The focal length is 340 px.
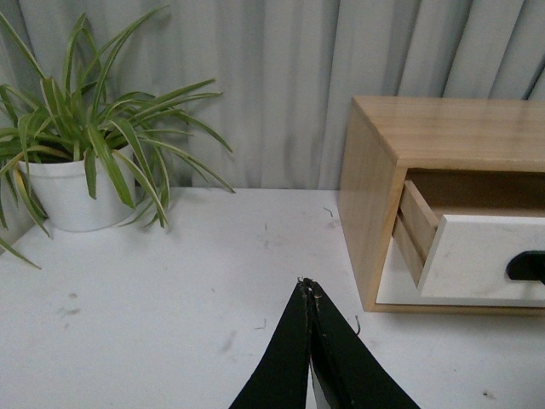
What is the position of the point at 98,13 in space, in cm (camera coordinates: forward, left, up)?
(53.9, 27.9, 31.4)

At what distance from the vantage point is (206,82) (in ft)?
1.916

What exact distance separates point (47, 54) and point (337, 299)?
1.965 ft

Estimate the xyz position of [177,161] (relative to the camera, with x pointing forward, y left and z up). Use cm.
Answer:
(67.6, 18.9, 9.6)

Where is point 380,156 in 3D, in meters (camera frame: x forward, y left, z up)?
(0.371, -0.118, 0.058)

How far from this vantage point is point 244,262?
1.675 ft

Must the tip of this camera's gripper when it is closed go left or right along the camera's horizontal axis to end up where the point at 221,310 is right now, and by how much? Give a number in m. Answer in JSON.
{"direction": "left", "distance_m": 0.073}

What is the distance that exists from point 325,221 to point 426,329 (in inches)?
9.91

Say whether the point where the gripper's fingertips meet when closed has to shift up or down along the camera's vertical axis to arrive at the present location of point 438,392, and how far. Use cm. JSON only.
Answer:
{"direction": "down", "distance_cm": 16.5}

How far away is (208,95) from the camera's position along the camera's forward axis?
0.592 meters

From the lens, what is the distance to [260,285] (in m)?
0.470

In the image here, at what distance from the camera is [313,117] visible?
620mm

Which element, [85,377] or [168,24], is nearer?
[85,377]

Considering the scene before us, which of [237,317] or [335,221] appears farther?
[335,221]

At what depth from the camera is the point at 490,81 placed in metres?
0.553

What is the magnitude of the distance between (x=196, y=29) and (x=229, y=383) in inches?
20.24

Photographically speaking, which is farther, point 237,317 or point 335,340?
point 237,317

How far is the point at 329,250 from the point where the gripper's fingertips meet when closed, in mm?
446

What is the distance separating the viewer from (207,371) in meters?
0.356

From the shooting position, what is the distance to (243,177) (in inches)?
27.53

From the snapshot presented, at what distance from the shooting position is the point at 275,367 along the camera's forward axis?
0.066m

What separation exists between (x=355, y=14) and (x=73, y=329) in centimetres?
57.7

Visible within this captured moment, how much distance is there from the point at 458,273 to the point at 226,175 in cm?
50.3

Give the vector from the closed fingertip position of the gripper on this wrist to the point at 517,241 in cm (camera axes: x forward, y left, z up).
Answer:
(15.0, -17.4, -0.3)

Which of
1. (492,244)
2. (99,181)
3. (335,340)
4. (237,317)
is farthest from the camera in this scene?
(99,181)

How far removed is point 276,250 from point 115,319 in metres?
0.243

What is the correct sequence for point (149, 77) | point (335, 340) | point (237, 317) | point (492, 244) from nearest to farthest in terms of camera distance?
point (335, 340), point (492, 244), point (237, 317), point (149, 77)
